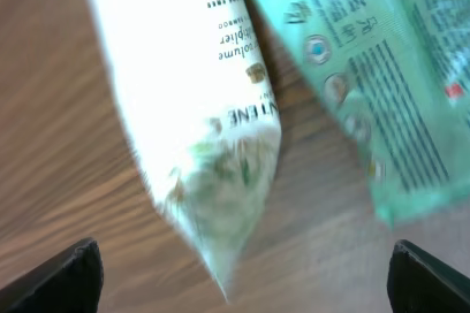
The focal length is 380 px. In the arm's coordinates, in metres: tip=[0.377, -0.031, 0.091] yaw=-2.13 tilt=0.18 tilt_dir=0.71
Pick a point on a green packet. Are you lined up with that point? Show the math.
Green packet: at (378, 9)
Where the gripper would land: (275, 130)
Gap right in the picture ≈ 0.038 m
Gap up in the picture ≈ 0.056 m
Picture right, in the arm's axes = (cos(yaw), sin(yaw)) = (cos(-2.13), sin(-2.13)) = (-0.531, -0.848)
Picture up, in the arm's axes = (-sin(yaw), cos(yaw)) = (0.848, -0.531)
Move = gap right × picture right + gap up × picture up = 0.038 × (-0.531, -0.848) + 0.056 × (0.848, -0.531) = (0.027, -0.062) m
New position = tip + move = (0.377, -0.031) + (0.027, -0.062) = (0.404, -0.093) m
Length of the move = √(0.027² + (-0.062)²) = 0.068 m
Lined up (within 0.02 m)? 0.068 ≥ 0.02, so no
